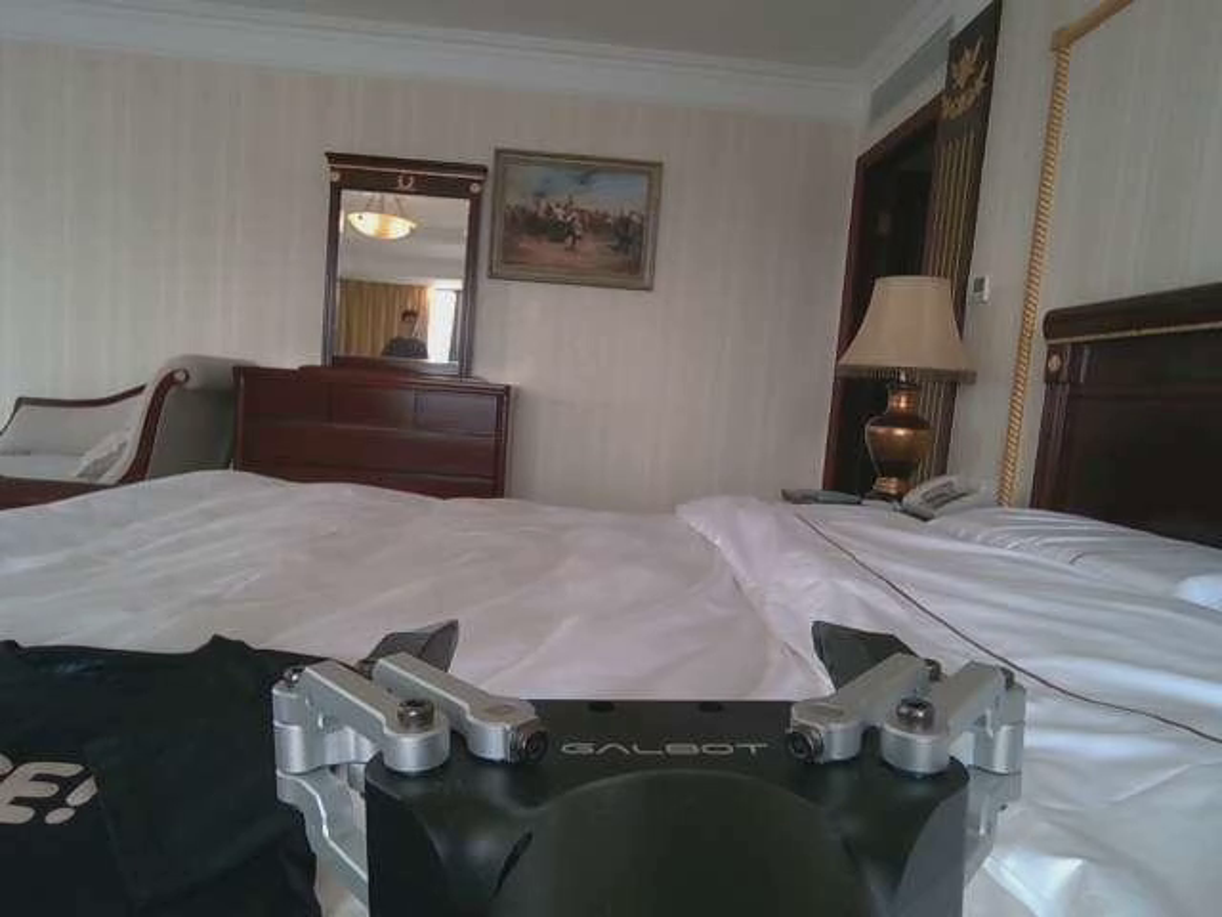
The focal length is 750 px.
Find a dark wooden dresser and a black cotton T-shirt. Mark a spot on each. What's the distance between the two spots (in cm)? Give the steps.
Dark wooden dresser: pixel (422, 434), depth ~ 320.8 cm
Black cotton T-shirt: pixel (142, 807), depth ~ 44.0 cm
Gap across the image ~ 59.5 cm
Depth gap = 320.8 - 44.0 = 276.8 cm
Total distance = sqrt(gap across the image**2 + depth gap**2) = sqrt(59.5**2 + 276.8**2) = 283.1 cm
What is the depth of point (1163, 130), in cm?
170.7
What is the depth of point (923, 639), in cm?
78.2
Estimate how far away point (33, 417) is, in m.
3.461
